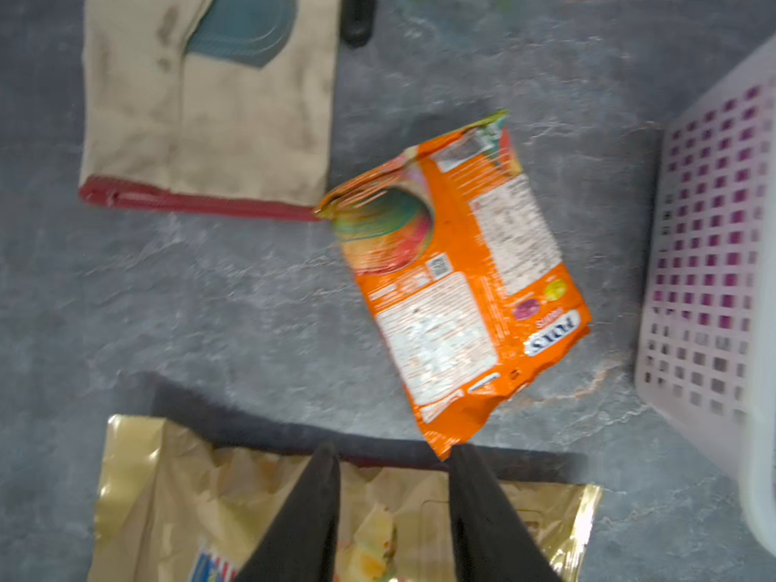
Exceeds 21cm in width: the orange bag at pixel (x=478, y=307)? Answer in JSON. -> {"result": false}
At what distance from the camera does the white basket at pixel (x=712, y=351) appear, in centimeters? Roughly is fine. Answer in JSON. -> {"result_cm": 19}
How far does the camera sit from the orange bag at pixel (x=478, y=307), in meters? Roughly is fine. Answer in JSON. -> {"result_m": 0.21}
